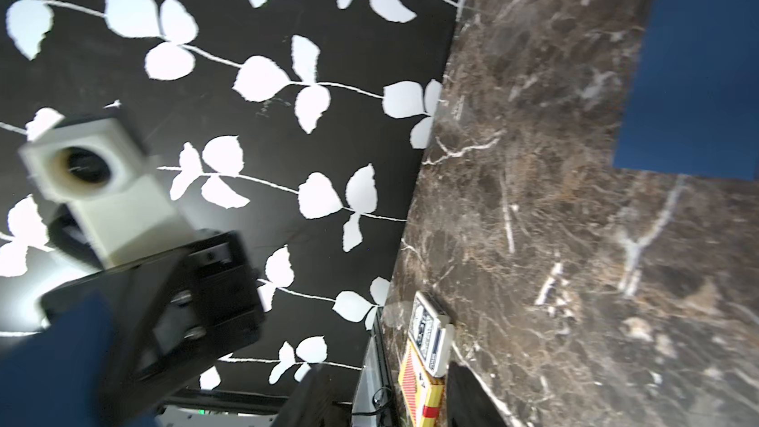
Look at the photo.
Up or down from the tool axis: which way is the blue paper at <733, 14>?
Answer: up
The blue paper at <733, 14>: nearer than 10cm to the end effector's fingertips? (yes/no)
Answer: no
